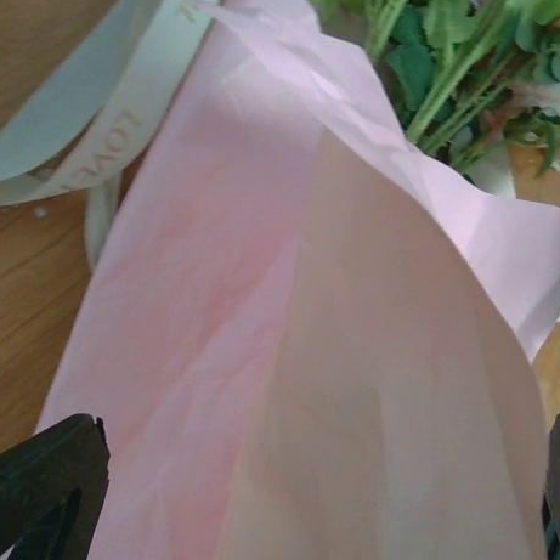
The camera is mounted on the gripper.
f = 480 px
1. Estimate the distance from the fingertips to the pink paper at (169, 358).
roughly 5.3 in
